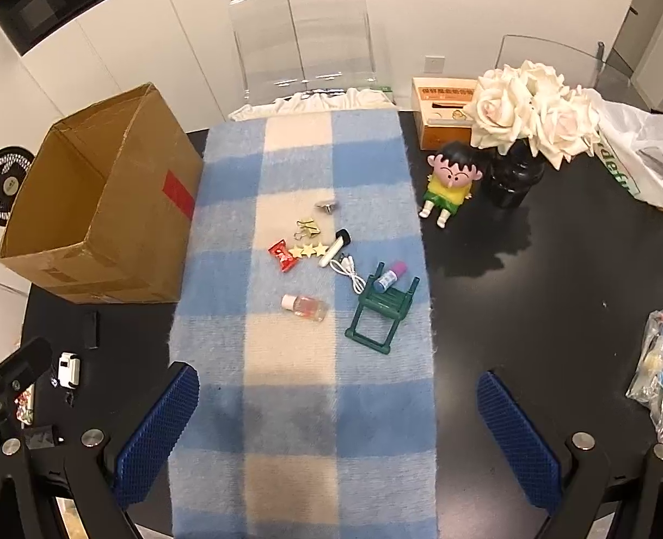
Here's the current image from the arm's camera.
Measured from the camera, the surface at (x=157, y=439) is 3.1 inches away.
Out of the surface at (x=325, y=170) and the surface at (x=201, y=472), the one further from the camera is the surface at (x=325, y=170).
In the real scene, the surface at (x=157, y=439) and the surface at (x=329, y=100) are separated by 43.7 inches, point to point.
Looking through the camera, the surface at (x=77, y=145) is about 19.5 inches away.
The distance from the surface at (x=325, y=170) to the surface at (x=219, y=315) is 11.5 inches.
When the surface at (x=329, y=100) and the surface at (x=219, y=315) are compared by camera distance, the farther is the surface at (x=329, y=100).
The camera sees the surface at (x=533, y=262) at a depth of 17.9 inches.
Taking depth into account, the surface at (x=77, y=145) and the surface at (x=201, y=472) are 25.1 inches apart.
